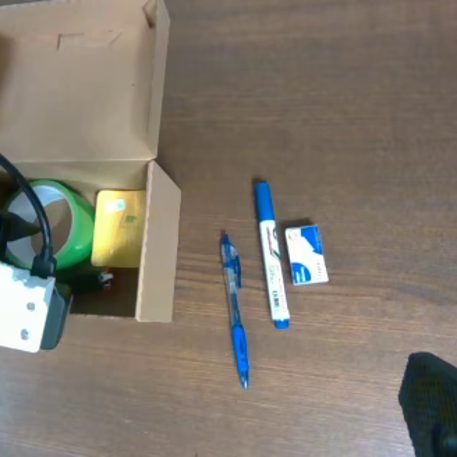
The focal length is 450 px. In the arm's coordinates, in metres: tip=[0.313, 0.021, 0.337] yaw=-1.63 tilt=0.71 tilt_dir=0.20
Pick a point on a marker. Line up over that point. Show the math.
Marker: at (280, 312)
Going straight down, the gripper lands at: (267, 333)
Error right in the image ≈ 0.014 m
Error up in the image ≈ 0.020 m
Image right, in the arm's axes = (cos(yaw), sin(yaw)) = (cos(-1.63), sin(-1.63)) = (-0.059, -0.998)
Image up, in the arm's axes = (-sin(yaw), cos(yaw)) = (0.998, -0.059)
Move = error right · image right + error up · image up = 0.014 · (-0.059, -0.998) + 0.020 · (0.998, -0.059) = (0.019, -0.015) m
Goal = tip + move = (0.313, 0.021) + (0.019, -0.015) = (0.332, 0.006) m
Distance to move = √(0.019² + (-0.015)²) = 0.024 m
Lined up before the move (within 0.02 m)? 0.024 ≥ 0.02, so no
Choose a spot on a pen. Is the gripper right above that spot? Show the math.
Pen: at (227, 250)
Going straight down, the gripper lands at: (267, 333)
Error right in the image ≈ -0.035 m
Error up in the image ≈ 0.079 m
Image right, in the arm's axes = (cos(yaw), sin(yaw)) = (cos(-1.63), sin(-1.63)) = (-0.059, -0.998)
Image up, in the arm's axes = (-sin(yaw), cos(yaw)) = (0.998, -0.059)
Move = error right · image right + error up · image up = -0.035 · (-0.059, -0.998) + 0.079 · (0.998, -0.059) = (0.081, 0.030) m
Goal = tip + move = (0.313, 0.021) + (0.081, 0.030) = (0.394, 0.051) m
Distance to move = √(0.081² + 0.030²) = 0.086 m
Lined up (within 0.02 m)? 0.086 ≥ 0.02, so no
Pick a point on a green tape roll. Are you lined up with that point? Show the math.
Green tape roll: at (70, 219)
Going straight down, the gripper lands at: (267, 333)
Error right in the image ≈ -0.195 m
Error up in the image ≈ 0.112 m
Image right, in the arm's axes = (cos(yaw), sin(yaw)) = (cos(-1.63), sin(-1.63)) = (-0.059, -0.998)
Image up, in the arm's axes = (-sin(yaw), cos(yaw)) = (0.998, -0.059)
Move = error right · image right + error up · image up = -0.195 · (-0.059, -0.998) + 0.112 · (0.998, -0.059) = (0.123, 0.188) m
Goal = tip + move = (0.313, 0.021) + (0.123, 0.188) = (0.436, 0.209) m
Distance to move = √(0.123² + 0.188²) = 0.225 m
Lined up (within 0.02 m)? 0.225 ≥ 0.02, so no
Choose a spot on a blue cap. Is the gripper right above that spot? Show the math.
Blue cap: at (262, 187)
Going straight down, the gripper lands at: (267, 333)
Error right in the image ≈ 0.001 m
Error up in the image ≈ 0.139 m
Image right, in the arm's axes = (cos(yaw), sin(yaw)) = (cos(-1.63), sin(-1.63)) = (-0.059, -0.998)
Image up, in the arm's axes = (-sin(yaw), cos(yaw)) = (0.998, -0.059)
Move = error right · image right + error up · image up = 0.001 · (-0.059, -0.998) + 0.139 · (0.998, -0.059) = (0.139, -0.009) m
Goal = tip + move = (0.313, 0.021) + (0.139, -0.009) = (0.452, 0.012) m
Distance to move = √(0.139² + (-0.009)²) = 0.139 m
Lined up (within 0.02 m)? 0.139 ≥ 0.02, so no
